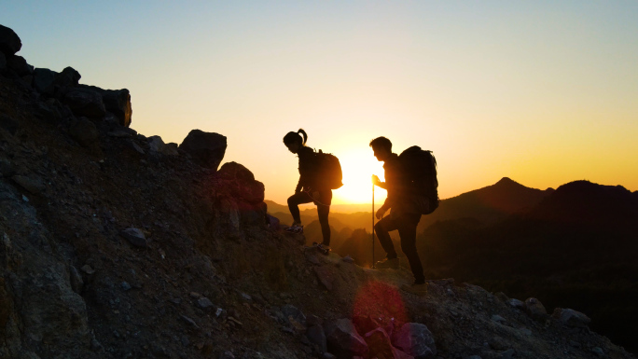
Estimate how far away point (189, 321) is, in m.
4.461
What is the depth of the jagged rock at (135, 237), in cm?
511.3
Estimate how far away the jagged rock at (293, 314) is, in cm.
594.1
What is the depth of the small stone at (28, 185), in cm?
455.9
